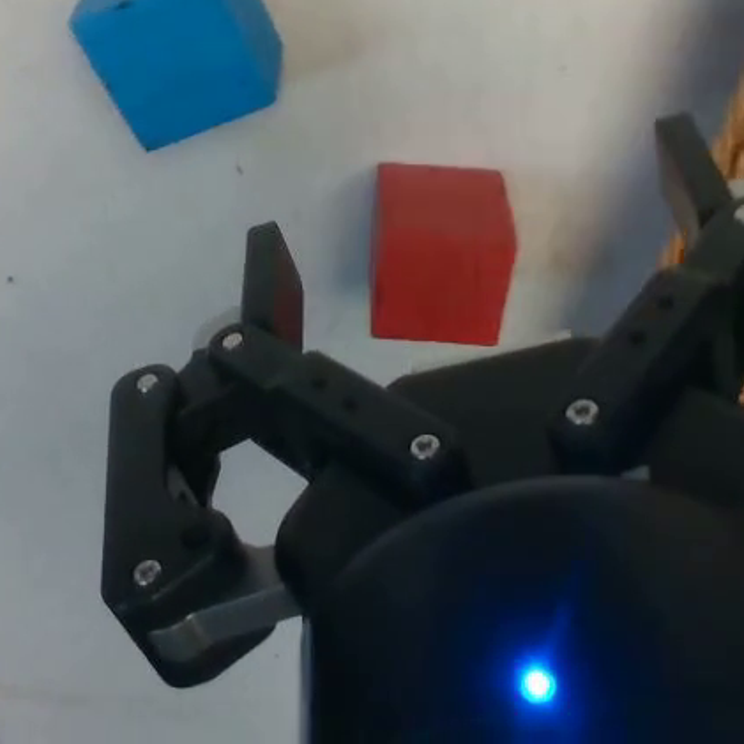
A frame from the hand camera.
> Would you mind estimating how wide the red block near (444, 250) is, in cm? No need to be exact. Say it as you would aloud.
Five centimetres.
> Camera distance of the blue block near (177, 32), in cm? No need to be exact. Say it as you would aloud.
Thirty-three centimetres.
> I'm wondering how far the red block near (444, 250) is from the blue block near (177, 32). Report lengths in cm. No need to be exact. Say it as you would aloud.
Twelve centimetres.
